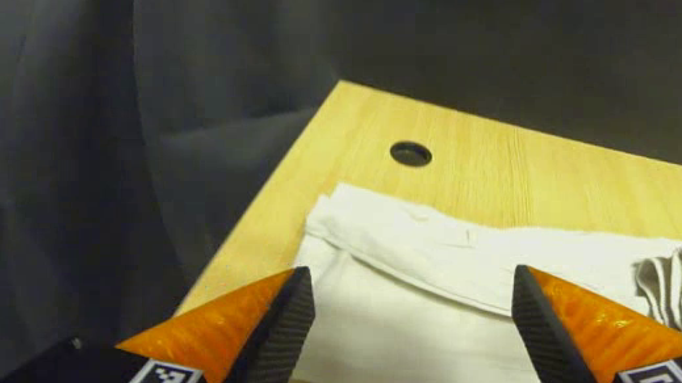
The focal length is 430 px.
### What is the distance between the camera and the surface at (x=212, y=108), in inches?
22.6

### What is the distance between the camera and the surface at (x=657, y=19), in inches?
15.1

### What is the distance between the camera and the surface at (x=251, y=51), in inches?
21.7

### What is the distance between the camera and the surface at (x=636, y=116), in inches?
20.1

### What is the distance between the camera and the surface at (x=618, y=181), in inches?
20.5

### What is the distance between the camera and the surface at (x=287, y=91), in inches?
24.1

